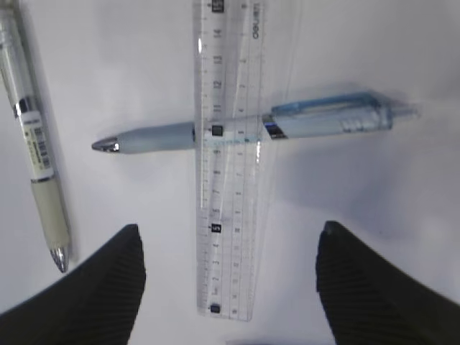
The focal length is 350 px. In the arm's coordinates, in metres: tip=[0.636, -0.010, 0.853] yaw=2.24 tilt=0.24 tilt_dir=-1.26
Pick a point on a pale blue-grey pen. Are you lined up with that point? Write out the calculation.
Pale blue-grey pen: pixel (165, 137)
Going straight down, the gripper lands at: (249, 176)
Offset right in the image ≈ -0.040 m
Offset up in the image ≈ 0.017 m
Image right, in the arm's axes = (cos(yaw), sin(yaw)) = (cos(2.24), sin(2.24)) = (-0.620, 0.784)
Image up, in the arm's axes = (-sin(yaw), cos(yaw)) = (-0.784, -0.620)
Move = offset right * image right + offset up * image up = -0.040 * (-0.620, 0.784) + 0.017 * (-0.784, -0.620) = (0.011, -0.042) m
Target = tip + move = (0.636, -0.010) + (0.011, -0.042) = (0.647, -0.052) m
Length of the move = sqrt(0.011^2 + (-0.042)^2) = 0.043 m
Lined up (within 0.02 m)? 0.043 >= 0.02, so no
